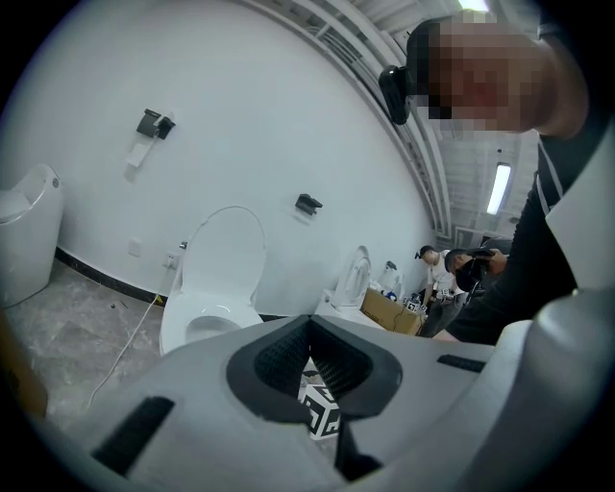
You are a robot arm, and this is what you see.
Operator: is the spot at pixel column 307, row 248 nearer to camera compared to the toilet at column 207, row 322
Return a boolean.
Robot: False
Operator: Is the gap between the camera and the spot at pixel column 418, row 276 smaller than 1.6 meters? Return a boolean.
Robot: False
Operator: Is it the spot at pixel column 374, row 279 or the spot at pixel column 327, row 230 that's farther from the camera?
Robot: The spot at pixel column 374, row 279
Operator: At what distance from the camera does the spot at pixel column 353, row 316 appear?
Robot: 1.055 meters
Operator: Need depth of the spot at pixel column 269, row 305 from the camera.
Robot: 1.125 meters
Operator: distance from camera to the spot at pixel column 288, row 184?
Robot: 0.977 meters
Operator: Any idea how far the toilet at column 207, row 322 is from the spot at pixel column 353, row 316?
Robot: 0.992 meters
